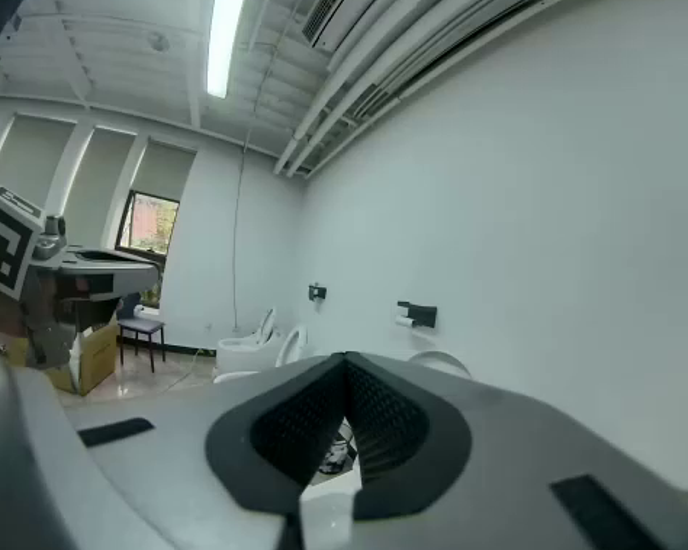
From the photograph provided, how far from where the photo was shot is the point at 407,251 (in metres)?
1.226

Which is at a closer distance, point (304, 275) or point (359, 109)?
point (359, 109)

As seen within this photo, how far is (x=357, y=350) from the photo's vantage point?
147.0cm

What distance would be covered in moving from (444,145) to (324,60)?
4.784ft

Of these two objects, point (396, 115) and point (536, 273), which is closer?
point (536, 273)

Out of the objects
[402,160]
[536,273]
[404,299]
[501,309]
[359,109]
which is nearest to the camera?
[536,273]

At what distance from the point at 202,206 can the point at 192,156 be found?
0.851m

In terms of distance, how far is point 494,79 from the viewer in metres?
0.765

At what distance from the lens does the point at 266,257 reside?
2.898 meters

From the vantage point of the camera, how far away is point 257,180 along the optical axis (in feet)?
9.369

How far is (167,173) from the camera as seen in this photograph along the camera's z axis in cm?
237.6

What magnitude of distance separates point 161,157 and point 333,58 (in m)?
2.741

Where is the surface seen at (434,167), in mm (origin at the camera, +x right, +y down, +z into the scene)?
(520, -604, 1112)

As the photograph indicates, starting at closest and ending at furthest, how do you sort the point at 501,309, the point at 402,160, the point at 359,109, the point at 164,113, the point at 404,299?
the point at 501,309
the point at 404,299
the point at 402,160
the point at 359,109
the point at 164,113

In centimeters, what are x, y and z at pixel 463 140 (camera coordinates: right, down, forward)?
(63.5, -69.8, 94.7)

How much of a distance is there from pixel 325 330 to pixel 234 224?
191.2 centimetres

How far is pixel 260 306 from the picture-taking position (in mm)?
2849

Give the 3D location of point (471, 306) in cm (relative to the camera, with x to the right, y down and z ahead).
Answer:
(52.7, 14.2, 85.1)

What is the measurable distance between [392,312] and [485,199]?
76.4 cm

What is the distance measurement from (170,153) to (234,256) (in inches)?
71.03

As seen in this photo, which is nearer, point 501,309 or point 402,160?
point 501,309

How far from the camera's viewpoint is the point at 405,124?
136.9 centimetres

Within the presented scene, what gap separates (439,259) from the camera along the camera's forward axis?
1.028 m
